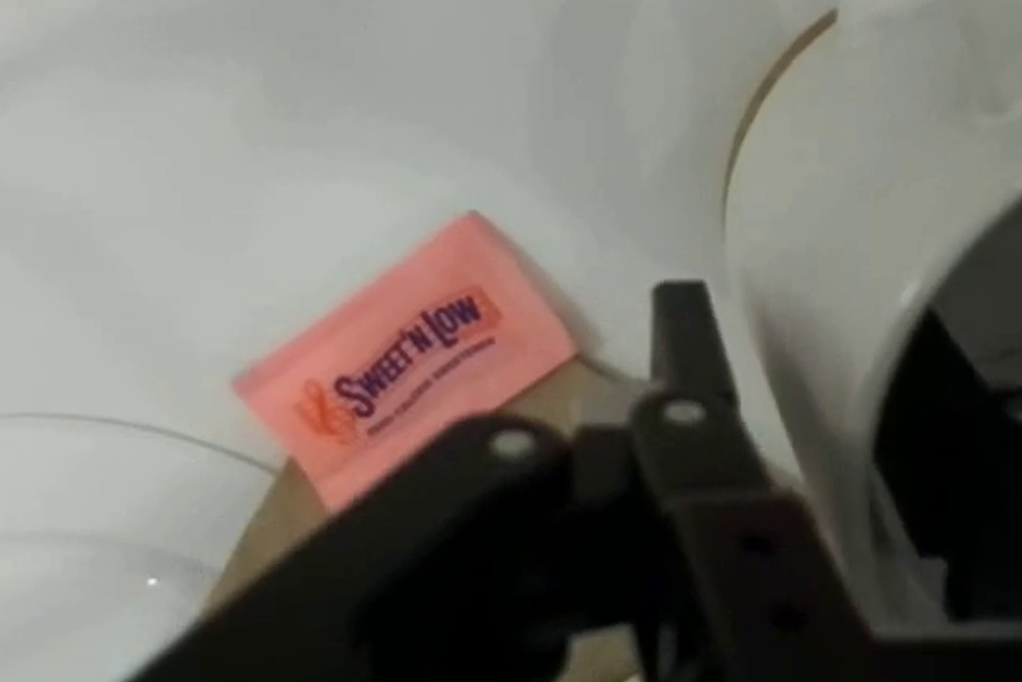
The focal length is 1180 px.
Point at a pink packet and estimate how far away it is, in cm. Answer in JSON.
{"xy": [414, 359], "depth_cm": 23.6}
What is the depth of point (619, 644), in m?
0.26
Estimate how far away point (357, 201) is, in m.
0.23
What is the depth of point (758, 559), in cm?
9.5
